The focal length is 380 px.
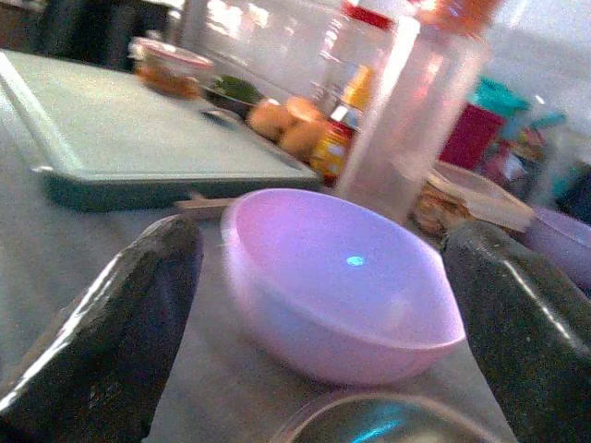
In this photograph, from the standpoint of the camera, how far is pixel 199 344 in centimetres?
18.8

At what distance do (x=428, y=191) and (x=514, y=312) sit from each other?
0.369m

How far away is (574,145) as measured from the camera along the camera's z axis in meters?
0.535

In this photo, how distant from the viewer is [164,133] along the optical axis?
0.405 metres

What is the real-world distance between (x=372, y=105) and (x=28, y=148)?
11.55 inches

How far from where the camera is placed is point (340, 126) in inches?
17.76

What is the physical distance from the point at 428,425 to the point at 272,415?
67 mm

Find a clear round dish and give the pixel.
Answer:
[388,421]

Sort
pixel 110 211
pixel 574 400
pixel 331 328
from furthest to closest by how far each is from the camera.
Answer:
1. pixel 110 211
2. pixel 331 328
3. pixel 574 400

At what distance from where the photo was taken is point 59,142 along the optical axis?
306 mm

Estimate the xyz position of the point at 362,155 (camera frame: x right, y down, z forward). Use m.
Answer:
(0.063, -0.058, 0.356)

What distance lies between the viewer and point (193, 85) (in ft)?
1.886

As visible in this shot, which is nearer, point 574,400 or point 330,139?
point 574,400

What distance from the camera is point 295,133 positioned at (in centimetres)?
49.5

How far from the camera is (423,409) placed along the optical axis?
0.165 m

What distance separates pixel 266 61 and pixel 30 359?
792 mm

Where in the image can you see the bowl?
(343,278)

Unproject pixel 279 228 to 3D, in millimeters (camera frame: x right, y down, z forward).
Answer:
(-10, 7, 228)

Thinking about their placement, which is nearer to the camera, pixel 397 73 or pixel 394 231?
pixel 394 231
